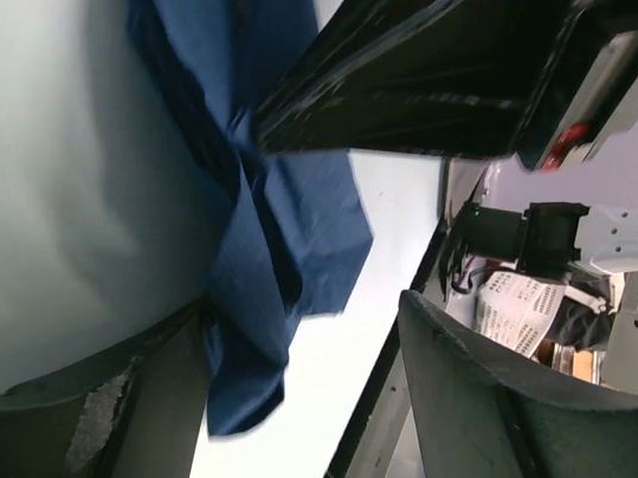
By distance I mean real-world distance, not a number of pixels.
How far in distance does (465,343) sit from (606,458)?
1.92 inches

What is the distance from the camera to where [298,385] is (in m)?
0.232

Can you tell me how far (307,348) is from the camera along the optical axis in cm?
23.3

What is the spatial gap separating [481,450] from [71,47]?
0.111 m

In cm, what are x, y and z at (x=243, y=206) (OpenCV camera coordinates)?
(-2.3, -1.0, 13.9)

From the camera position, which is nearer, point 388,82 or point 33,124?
point 33,124

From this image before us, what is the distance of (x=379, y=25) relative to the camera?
12.2cm

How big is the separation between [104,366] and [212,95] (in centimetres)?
8.0

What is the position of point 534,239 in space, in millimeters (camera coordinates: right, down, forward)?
(240, 1, 518)

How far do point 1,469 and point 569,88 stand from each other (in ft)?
0.449

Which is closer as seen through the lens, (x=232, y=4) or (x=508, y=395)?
(x=508, y=395)

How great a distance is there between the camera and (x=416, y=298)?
0.443ft

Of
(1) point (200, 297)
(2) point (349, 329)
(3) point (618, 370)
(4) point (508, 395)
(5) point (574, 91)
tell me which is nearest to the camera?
(4) point (508, 395)

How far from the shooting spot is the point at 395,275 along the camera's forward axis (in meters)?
0.365

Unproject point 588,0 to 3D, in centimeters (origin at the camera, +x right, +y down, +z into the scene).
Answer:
(6.1, -5.4, 10.6)

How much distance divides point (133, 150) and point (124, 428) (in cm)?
6.6

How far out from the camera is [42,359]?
0.101 metres

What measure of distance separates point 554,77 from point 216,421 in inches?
5.85

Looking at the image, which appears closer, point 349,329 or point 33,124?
point 33,124

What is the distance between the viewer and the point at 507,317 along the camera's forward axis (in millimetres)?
988

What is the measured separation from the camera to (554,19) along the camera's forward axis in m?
0.111

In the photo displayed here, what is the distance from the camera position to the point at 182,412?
11.3 centimetres

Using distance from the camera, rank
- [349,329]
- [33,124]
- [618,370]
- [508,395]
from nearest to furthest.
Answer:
[508,395] → [33,124] → [349,329] → [618,370]
